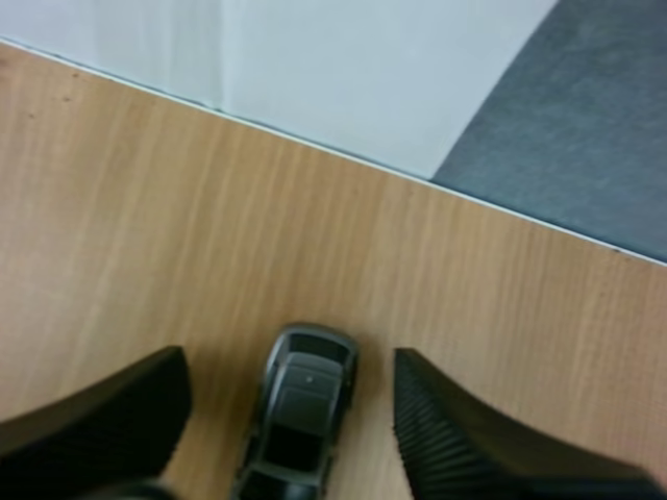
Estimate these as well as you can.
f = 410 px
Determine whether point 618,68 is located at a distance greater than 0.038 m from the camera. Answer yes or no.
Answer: yes
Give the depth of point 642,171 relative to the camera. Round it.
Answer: 12 cm
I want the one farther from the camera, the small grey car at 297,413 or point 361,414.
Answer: point 361,414
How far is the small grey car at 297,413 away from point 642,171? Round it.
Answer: 12 cm
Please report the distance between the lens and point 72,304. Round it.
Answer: 12 cm
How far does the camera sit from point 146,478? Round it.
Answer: 9 cm
